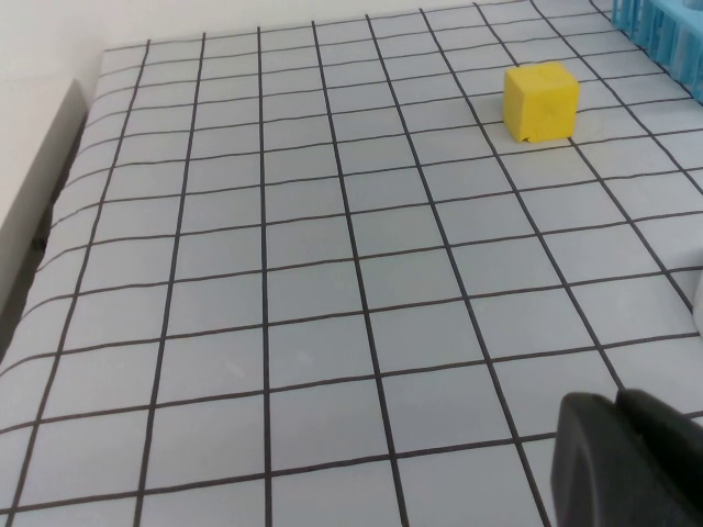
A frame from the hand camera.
When the point at (462, 34) and the yellow cube located at (540, 101) are compared by camera distance, the farther is the point at (462, 34).
Relative to the camera, the point at (258, 415) sits at a depth of 29.0 centimeters.
Along the camera's viewing axis, the point at (45, 214) is 52.8 centimeters out.
The camera is separated from the point at (197, 233) by 39.6 centimeters.
Of the point at (56, 73) and the point at (673, 135), the camera is farther from the point at (56, 73).
The camera depth at the point at (364, 380) is 30.1 centimeters.
The distance separating the point at (673, 135) and the yellow cube located at (540, 101) is roughly 9.6 centimeters.
